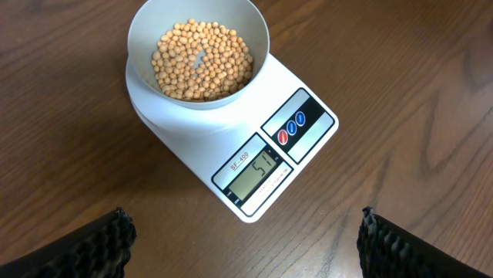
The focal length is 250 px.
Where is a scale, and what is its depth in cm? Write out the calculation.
Pixel: (247, 142)
Edges: (167, 145), (268, 44)
Span in pixels = √((268 - 167)² + (145 - 44)²) = 143 px
True span ≈ 13.6 cm
Depth = focal length × true span / span in pixels = 250 × 13.6 / 143 = 23.8 cm
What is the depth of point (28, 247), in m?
0.235
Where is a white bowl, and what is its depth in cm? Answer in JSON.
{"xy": [236, 15], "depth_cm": 24.2}
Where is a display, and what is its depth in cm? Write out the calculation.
Pixel: (257, 171)
Edges: (235, 193), (271, 157)
Span in pixels = √((271 - 235)² + (193 - 157)²) = 51 px
True span ≈ 5.1 cm
Depth = focal length × true span / span in pixels = 250 × 5.1 / 51 = 25.0 cm
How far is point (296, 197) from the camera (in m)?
0.268
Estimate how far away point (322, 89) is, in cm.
30.4
